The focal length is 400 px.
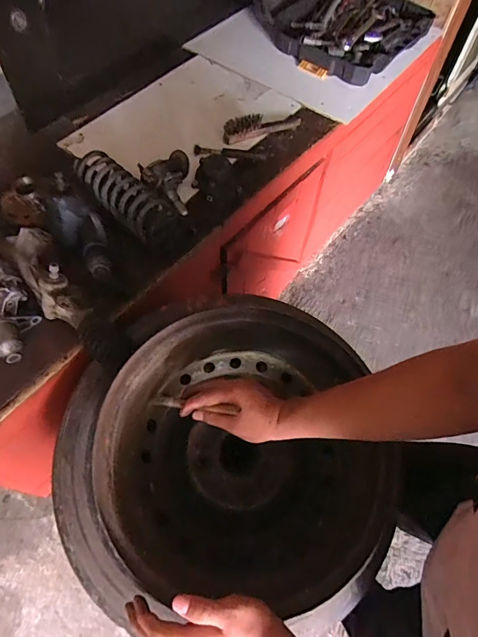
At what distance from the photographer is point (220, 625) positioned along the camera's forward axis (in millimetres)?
381

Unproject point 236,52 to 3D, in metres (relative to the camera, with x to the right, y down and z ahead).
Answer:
(-0.008, -0.771, 1.166)

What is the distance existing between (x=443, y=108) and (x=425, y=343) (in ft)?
4.118

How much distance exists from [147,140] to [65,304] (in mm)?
530

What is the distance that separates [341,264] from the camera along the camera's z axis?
5.335 feet

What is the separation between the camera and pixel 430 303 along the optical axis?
1581 mm

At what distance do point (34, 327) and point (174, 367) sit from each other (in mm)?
300

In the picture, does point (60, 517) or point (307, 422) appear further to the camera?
point (60, 517)

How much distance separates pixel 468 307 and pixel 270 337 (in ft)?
4.167

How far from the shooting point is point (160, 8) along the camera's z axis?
1.070m

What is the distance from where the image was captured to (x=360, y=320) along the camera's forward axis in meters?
1.522

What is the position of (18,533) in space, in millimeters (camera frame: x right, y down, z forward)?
(-611, 597, 1113)

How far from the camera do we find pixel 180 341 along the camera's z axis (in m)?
0.579

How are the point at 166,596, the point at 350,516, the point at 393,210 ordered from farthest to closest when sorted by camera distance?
the point at 393,210 > the point at 350,516 > the point at 166,596

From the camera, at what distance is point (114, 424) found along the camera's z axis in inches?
20.36

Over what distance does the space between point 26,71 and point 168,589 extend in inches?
39.70

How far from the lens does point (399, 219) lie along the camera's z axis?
1740 mm

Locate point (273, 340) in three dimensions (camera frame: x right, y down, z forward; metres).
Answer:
(0.054, 0.033, 0.616)

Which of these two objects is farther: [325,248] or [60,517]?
[325,248]

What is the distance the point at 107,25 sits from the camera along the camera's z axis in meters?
1.013

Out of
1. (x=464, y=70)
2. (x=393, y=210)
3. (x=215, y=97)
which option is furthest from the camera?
(x=464, y=70)

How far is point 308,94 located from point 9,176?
2.792 ft
